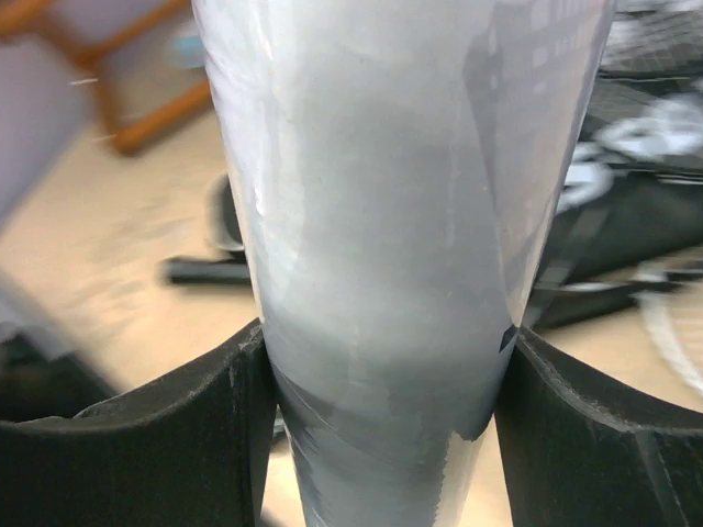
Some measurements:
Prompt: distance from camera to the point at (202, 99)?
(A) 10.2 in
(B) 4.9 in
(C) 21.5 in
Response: C

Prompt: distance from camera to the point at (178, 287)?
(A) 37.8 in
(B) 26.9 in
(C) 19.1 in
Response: C

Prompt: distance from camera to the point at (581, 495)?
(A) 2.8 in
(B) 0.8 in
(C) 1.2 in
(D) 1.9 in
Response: A

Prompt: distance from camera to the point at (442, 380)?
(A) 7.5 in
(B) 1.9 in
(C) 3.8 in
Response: C

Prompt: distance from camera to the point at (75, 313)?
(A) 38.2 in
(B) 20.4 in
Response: B

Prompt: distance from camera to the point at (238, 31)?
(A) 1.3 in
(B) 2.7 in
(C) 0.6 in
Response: B

